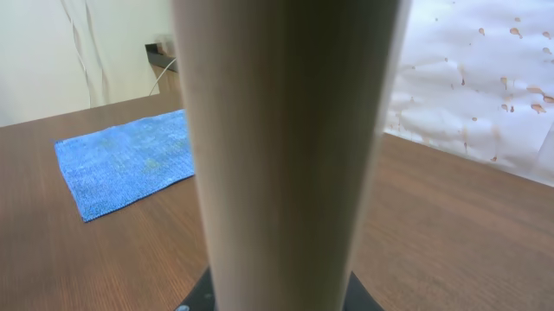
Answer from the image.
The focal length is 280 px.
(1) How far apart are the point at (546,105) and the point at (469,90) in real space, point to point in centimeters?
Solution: approximately 8.7 cm
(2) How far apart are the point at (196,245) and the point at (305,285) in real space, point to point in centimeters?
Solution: approximately 26.8 cm
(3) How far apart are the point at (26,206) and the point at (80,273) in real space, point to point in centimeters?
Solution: approximately 17.4 cm
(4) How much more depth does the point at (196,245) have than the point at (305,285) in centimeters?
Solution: approximately 24.3 cm
